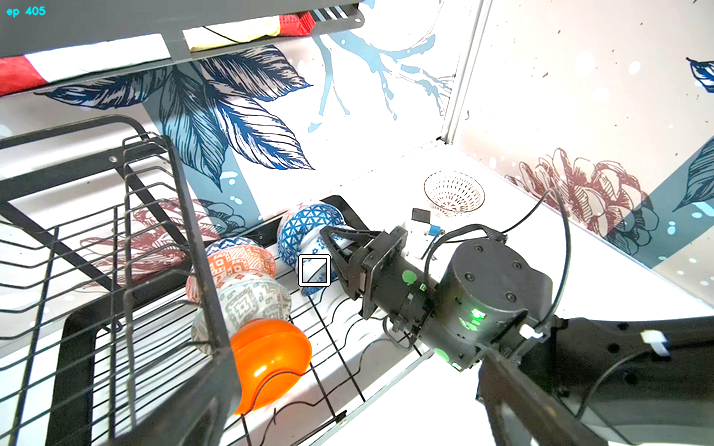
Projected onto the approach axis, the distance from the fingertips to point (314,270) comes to 18.7 centimetres.
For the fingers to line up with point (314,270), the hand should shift 4.7 centimetres to the left.
